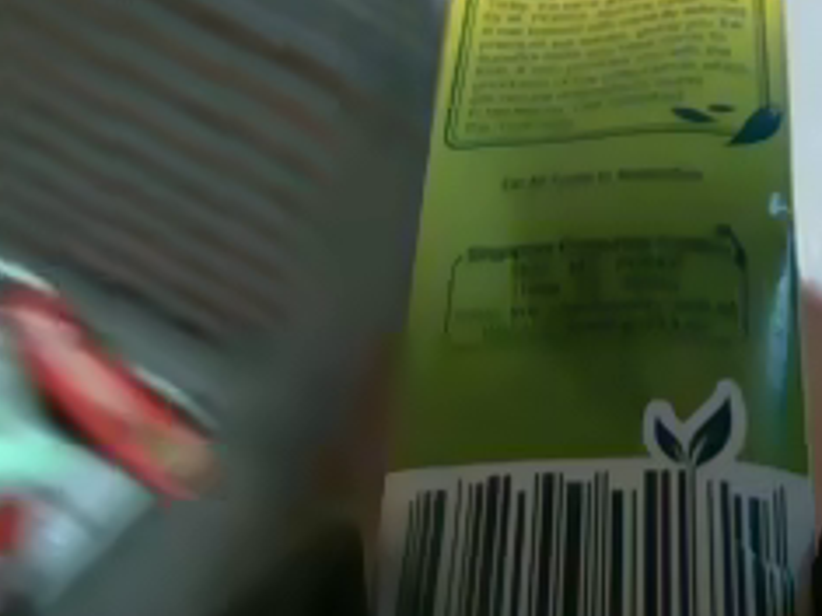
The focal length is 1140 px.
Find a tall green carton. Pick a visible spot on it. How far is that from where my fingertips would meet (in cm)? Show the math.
Where the fingertips would meet: pixel (560, 582), depth ≈ 9.5 cm
Tall green carton: pixel (617, 145), depth ≈ 9.8 cm
Forward = object depth - fingertip depth = 9.8 - 9.5 = 0.3 cm
Right of the fingertips ≈ 0.5 cm
Down from the fingertips ≈ -3.7 cm
Total distance = √(forward² + right² + down²) = √(0.3² + 0.5² + (-3.7)²) = 3.7 cm
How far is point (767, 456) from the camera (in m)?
0.081
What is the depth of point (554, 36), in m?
0.107
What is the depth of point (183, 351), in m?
0.528
